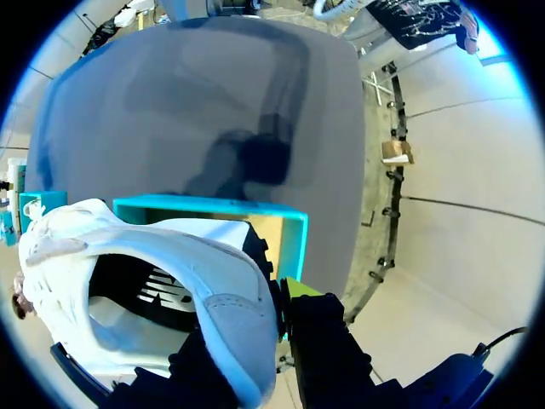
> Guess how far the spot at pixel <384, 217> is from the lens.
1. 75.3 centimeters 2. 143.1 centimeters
2. 143.1 centimeters
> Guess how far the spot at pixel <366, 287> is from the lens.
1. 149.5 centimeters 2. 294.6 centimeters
1. 149.5 centimeters
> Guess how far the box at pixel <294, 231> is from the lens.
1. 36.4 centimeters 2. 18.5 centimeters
1. 36.4 centimeters
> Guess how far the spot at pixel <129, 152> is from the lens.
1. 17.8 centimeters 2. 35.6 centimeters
2. 35.6 centimeters
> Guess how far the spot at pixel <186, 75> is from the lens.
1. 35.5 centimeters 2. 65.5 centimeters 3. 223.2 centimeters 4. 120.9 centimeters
1. 35.5 centimeters
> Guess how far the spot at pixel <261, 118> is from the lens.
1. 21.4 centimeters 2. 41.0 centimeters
2. 41.0 centimeters
